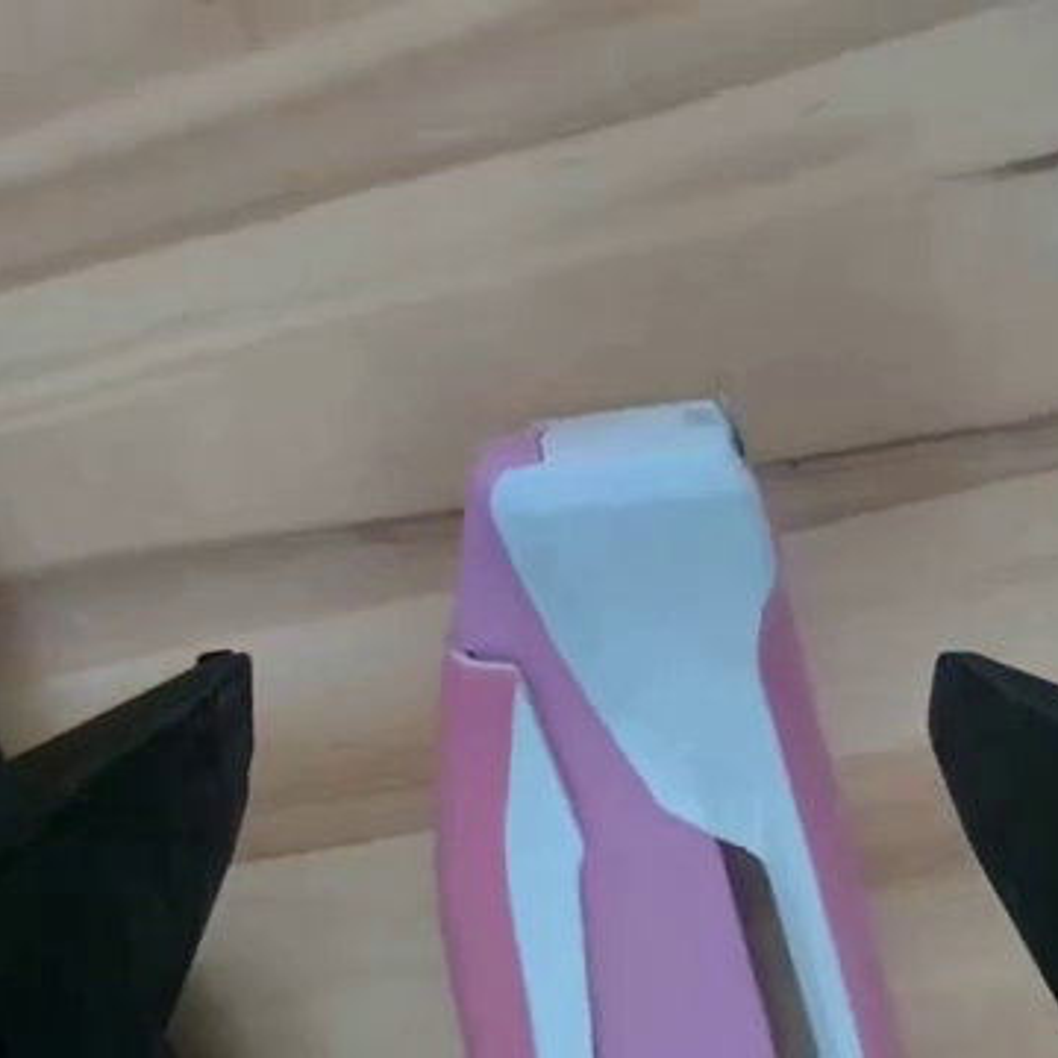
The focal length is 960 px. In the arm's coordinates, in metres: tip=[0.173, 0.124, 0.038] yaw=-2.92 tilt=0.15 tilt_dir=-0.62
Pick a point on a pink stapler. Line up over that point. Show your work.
Pink stapler: pixel (633, 747)
Going straight down, the gripper lands at: (609, 650)
Error right in the picture: about 0.004 m
Error up in the picture: about -0.014 m
Picture right, in the arm's axes = (cos(yaw), sin(yaw)) = (cos(-2.92), sin(-2.92)) = (-0.976, -0.220)
Picture up, in the arm's axes = (-sin(yaw), cos(yaw)) = (0.220, -0.976)
Move = error right * picture right + error up * picture up = 0.004 * (-0.976, -0.220) + (-0.014) * (0.220, -0.976) = (-0.007, 0.013) m
Goal = tip + move = (0.173, 0.124) + (-0.007, 0.013) = (0.166, 0.137) m
Length of the move = sqrt((-0.007)^2 + 0.013^2) = 0.015 m
Lined up already (within 0.02 m)? 0.015 < 0.02, so yes
